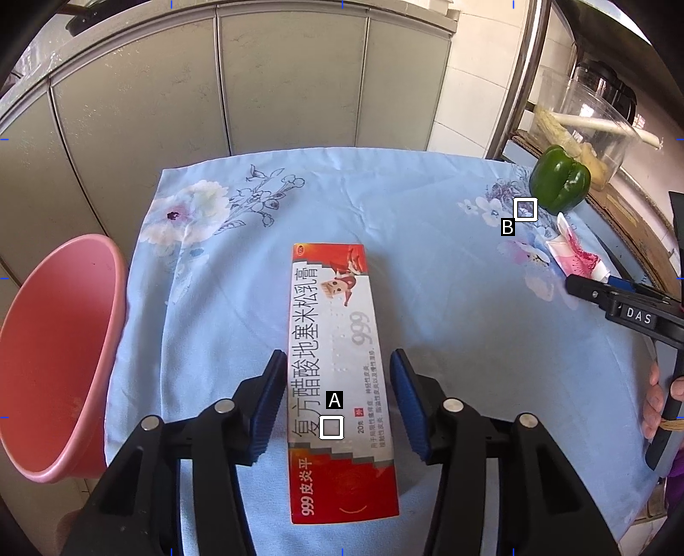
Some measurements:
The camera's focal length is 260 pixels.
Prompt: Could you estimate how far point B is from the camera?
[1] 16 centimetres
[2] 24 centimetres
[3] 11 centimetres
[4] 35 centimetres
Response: 2

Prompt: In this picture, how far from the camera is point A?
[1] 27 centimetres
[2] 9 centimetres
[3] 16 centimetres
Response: 2

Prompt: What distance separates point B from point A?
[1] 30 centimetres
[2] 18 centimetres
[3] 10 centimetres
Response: 1

